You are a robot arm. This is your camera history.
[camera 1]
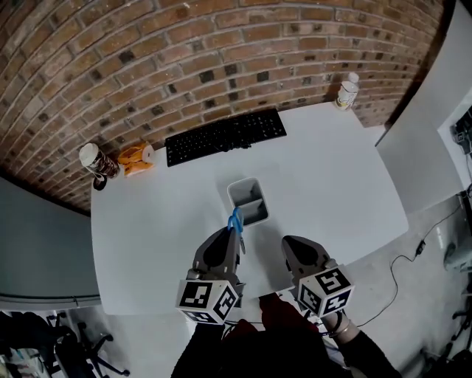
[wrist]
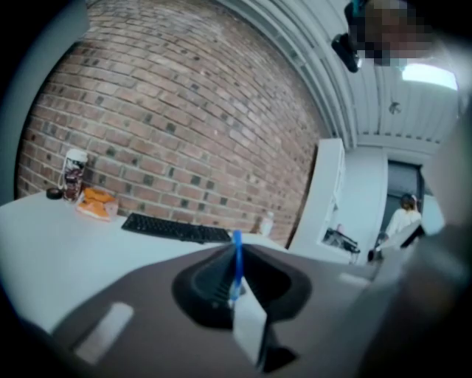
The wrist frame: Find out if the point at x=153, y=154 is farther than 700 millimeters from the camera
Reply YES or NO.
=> NO
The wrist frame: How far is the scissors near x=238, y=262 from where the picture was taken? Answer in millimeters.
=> 101 millimeters
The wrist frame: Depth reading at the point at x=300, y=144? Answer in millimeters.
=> 934 millimeters
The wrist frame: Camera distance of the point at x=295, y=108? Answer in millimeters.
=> 829 millimeters
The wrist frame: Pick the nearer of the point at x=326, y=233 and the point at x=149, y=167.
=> the point at x=149, y=167
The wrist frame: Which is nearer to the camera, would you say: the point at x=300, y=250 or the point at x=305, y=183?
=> the point at x=300, y=250
